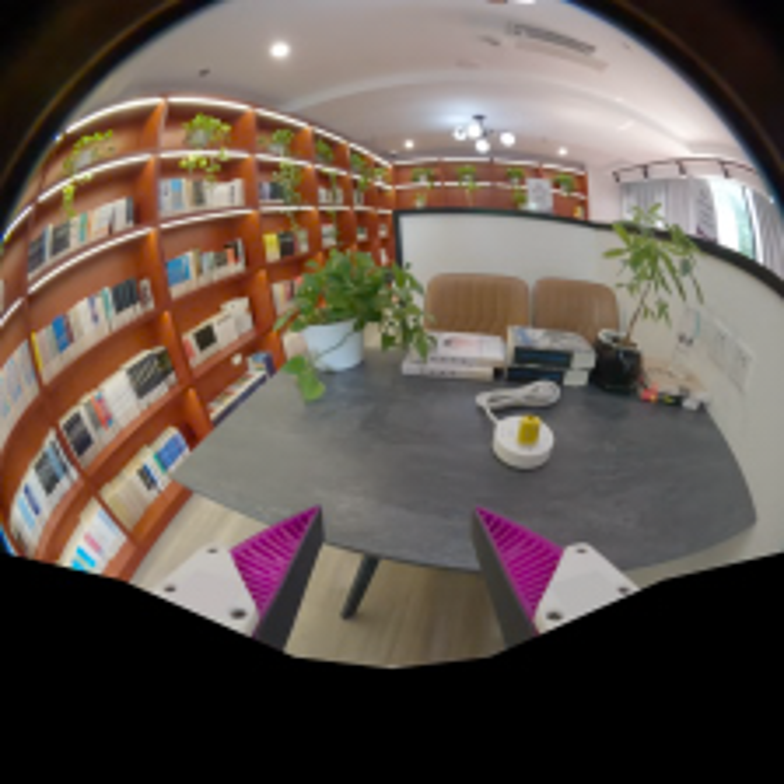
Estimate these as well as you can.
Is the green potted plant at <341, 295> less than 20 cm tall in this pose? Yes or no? No
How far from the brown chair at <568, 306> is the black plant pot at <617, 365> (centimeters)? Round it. About 63 cm
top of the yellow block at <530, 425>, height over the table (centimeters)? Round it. About 7 cm
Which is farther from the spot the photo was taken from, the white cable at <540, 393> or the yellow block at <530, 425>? The white cable
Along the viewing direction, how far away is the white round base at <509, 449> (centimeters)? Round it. About 43 cm
